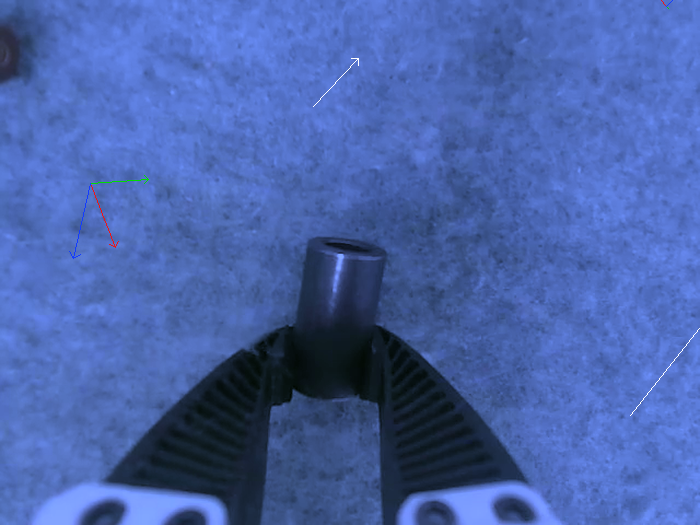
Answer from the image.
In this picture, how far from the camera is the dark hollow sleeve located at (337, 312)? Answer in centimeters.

11.5 cm

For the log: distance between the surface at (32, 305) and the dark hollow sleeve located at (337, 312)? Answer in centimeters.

8.0 cm

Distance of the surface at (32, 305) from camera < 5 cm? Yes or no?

no

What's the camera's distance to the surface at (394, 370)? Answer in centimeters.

11.3 cm

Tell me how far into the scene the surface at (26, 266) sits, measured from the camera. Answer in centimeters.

12.7 cm

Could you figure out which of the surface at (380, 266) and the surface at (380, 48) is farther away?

the surface at (380, 48)

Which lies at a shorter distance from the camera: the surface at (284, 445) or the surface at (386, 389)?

the surface at (386, 389)

